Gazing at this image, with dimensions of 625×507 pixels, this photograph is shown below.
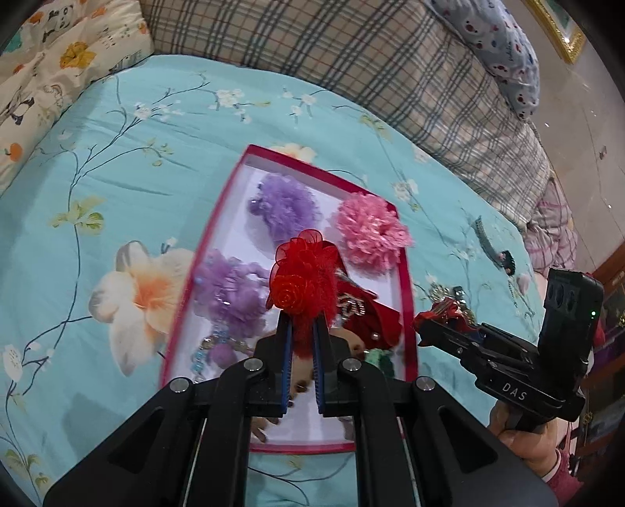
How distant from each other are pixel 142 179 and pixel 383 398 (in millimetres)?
265

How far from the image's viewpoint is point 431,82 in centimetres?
34.7

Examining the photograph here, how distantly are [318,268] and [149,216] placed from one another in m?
0.169

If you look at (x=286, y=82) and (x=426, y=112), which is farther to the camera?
(x=426, y=112)

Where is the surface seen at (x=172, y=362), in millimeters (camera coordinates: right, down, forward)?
(-84, 71, 131)

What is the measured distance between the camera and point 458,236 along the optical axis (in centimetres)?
39.5

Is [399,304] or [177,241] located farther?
[399,304]

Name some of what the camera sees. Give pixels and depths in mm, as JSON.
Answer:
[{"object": "turquoise floral bedspread", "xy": [129, 168], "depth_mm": 200}, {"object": "shallow red-rimmed box", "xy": [231, 203], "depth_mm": 233}, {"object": "red rose hair flower", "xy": [303, 281], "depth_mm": 111}]

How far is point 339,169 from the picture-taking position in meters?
0.332

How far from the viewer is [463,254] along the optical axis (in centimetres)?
37.9

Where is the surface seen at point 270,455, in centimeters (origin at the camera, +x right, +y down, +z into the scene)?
(-2.2, 14.7, 13.1)

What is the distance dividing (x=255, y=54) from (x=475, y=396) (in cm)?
65.2

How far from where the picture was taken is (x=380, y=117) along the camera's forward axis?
16.57 inches

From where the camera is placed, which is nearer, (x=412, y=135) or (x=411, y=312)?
(x=411, y=312)

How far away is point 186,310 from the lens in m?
0.154

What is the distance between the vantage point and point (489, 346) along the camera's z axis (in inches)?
6.41

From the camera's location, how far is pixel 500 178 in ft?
1.747

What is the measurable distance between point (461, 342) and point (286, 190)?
20.5 cm
